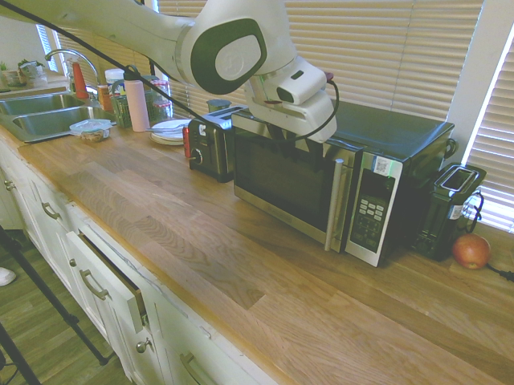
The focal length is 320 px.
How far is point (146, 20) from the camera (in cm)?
43.8
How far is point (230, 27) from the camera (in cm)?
38.7
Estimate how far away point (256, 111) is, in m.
0.611
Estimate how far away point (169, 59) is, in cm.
44.5
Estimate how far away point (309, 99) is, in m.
0.467
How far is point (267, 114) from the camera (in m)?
0.584
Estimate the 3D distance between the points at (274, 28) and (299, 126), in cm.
15.6
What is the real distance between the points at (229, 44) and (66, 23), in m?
0.184
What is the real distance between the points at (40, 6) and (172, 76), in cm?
21.0
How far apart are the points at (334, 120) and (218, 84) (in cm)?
19.2
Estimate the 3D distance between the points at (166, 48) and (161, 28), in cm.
3.6
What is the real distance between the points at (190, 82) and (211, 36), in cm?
7.2
